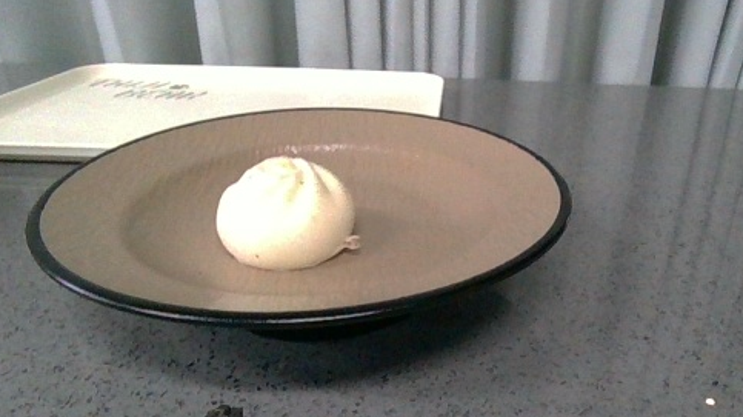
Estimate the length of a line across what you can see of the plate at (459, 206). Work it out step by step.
Actual span ~ 20.3 cm
Edges: (26, 236), (570, 204)
Apparent span = sqrt((570 - 26)**2 + (236 - 204)**2) = 545 px
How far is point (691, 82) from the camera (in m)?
0.690
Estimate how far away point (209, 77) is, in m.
0.636
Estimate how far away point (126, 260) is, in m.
0.217
